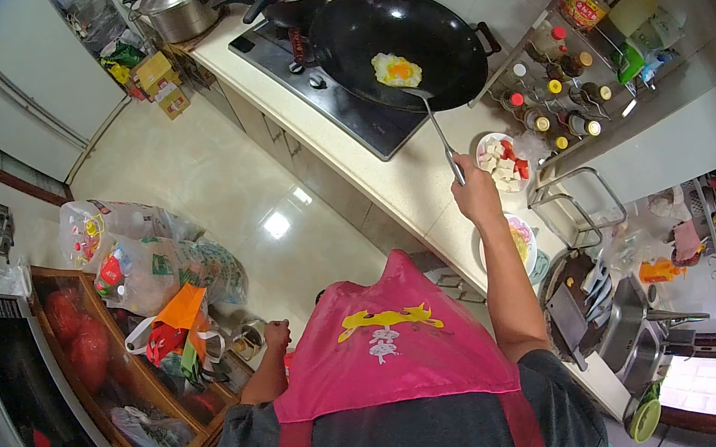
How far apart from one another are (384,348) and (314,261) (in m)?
1.237

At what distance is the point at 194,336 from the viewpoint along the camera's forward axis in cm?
76.1

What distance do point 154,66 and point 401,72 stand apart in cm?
162.9

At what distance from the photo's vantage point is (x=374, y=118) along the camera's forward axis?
746 millimetres

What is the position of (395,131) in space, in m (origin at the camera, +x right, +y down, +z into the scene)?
(0.102, -0.250, 0.739)

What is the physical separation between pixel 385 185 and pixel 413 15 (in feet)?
1.760

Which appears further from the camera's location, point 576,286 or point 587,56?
point 576,286

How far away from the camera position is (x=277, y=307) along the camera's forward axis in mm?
1430

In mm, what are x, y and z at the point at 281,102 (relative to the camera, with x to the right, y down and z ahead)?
(-229, -355, 763)

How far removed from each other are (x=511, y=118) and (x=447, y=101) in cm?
28.3

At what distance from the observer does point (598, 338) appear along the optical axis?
2.146ft

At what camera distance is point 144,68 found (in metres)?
1.227

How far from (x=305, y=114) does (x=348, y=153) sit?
0.579 ft

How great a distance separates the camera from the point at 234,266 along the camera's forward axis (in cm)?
134.4

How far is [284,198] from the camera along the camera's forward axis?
157.9cm

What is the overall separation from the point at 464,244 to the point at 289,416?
0.619m

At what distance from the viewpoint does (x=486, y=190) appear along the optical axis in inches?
16.83

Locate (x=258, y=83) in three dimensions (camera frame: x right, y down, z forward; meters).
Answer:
(-0.315, -0.436, 0.770)

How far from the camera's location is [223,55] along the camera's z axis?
0.783 meters
